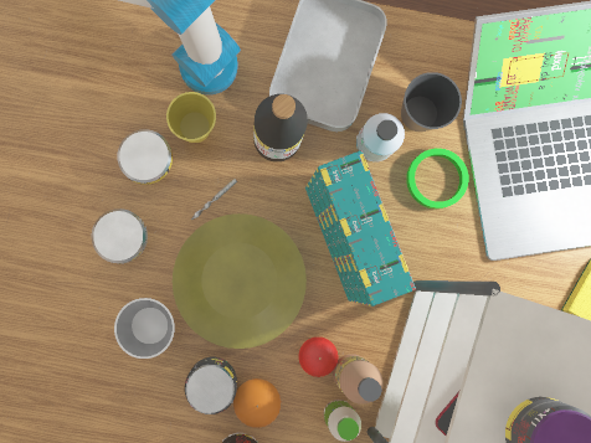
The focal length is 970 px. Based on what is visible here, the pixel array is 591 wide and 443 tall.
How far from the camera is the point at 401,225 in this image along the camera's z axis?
1.561 metres

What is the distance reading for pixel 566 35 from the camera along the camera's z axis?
1446 millimetres

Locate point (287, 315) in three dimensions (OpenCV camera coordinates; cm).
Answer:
(-1.3, 14.7, 152.5)

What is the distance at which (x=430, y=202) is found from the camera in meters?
1.541

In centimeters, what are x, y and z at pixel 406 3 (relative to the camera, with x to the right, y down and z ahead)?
(27.1, -53.3, 234.9)

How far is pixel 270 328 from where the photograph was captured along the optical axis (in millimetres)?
1525

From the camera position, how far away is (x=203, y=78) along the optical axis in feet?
4.712

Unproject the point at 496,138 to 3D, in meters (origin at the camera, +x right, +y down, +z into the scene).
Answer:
(0.322, -0.134, 1.563)

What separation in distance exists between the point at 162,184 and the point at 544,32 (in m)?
0.632

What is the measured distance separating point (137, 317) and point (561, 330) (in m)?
0.703

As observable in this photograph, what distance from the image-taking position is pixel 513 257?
1556mm

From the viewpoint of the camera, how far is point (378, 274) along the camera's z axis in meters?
1.253

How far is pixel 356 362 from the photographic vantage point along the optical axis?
140.4cm

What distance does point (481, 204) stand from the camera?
155.7cm
